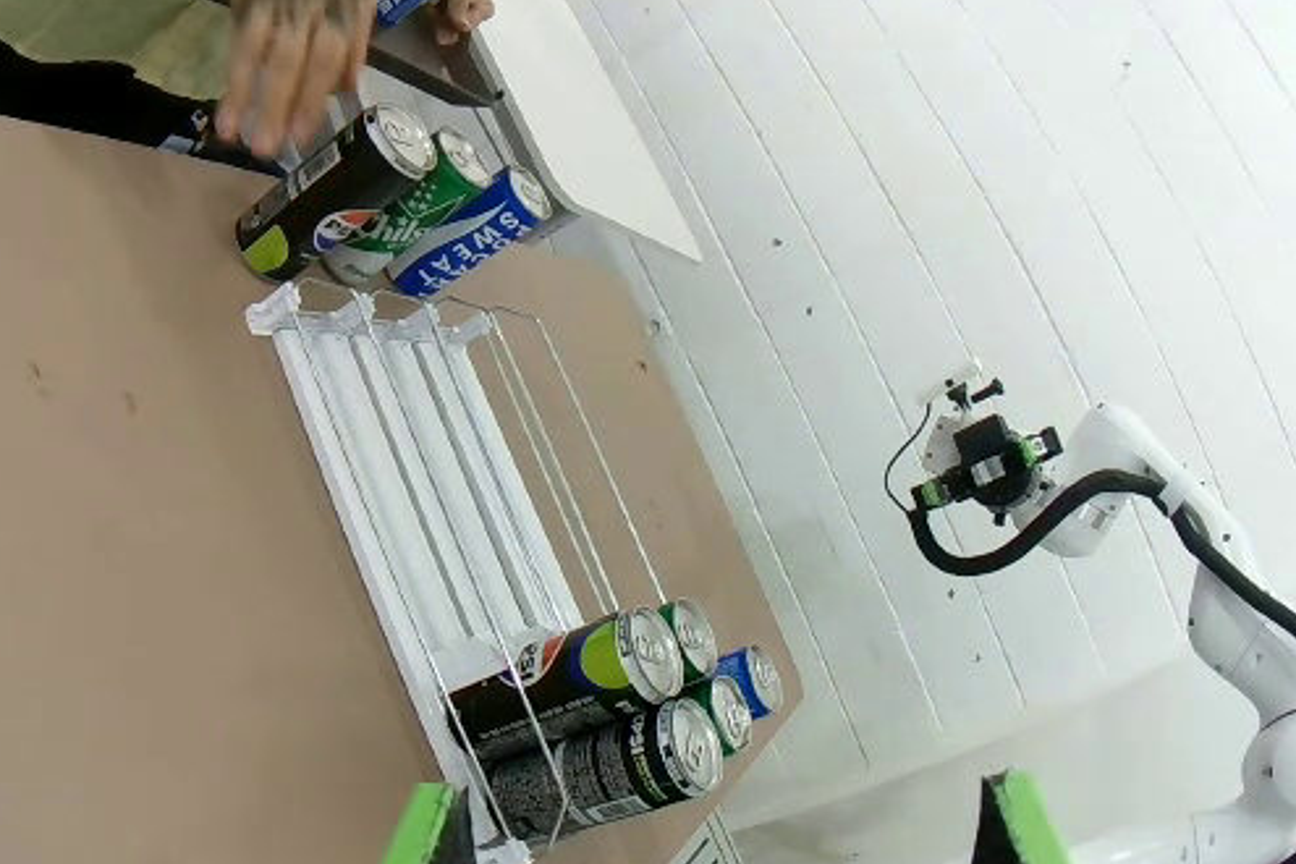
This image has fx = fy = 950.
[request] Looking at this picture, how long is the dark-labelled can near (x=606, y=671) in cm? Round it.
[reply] 13 cm
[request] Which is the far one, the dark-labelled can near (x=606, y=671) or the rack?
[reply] The rack
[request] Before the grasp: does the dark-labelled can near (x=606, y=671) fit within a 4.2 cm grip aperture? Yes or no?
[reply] No
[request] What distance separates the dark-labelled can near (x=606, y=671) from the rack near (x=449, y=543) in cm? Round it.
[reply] 18 cm
